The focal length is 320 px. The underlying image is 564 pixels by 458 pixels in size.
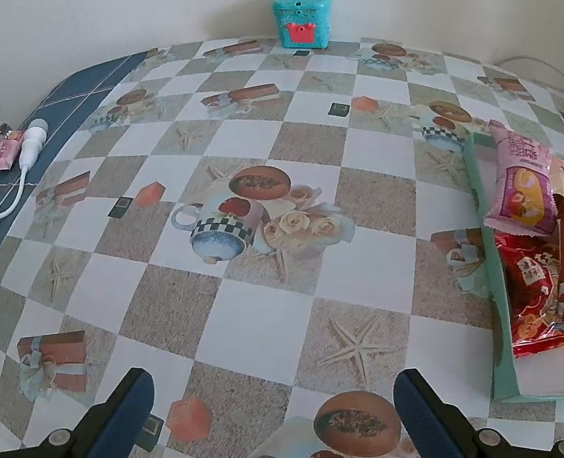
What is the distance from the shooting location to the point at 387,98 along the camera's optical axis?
1.078ft

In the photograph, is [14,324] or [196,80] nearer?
[14,324]

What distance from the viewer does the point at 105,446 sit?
0.06m

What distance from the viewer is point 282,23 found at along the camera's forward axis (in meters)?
0.40

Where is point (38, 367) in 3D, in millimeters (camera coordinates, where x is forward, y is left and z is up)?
(186, 204, -105)

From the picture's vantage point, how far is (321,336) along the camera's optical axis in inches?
7.33

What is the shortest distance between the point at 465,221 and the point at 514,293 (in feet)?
0.27

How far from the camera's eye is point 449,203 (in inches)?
9.36

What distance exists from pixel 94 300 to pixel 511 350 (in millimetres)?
297

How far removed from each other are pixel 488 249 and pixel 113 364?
0.28 meters

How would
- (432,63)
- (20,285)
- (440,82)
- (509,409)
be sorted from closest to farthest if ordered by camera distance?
1. (509,409)
2. (20,285)
3. (440,82)
4. (432,63)

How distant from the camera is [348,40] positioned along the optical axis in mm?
439

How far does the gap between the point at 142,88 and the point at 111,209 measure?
9.88 inches

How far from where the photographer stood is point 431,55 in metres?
0.40

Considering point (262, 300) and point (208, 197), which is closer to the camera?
point (262, 300)

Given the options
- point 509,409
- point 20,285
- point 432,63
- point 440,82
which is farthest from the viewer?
point 432,63

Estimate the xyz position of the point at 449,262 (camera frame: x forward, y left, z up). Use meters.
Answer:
(0.207, -0.122, -0.020)

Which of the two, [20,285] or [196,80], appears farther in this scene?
[196,80]

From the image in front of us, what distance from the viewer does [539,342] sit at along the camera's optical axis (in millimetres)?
147

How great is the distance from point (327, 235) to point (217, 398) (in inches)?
5.31

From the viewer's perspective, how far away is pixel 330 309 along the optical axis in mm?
196

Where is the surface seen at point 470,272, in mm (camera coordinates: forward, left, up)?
(201, -138, -26)

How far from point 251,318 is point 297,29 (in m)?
0.41
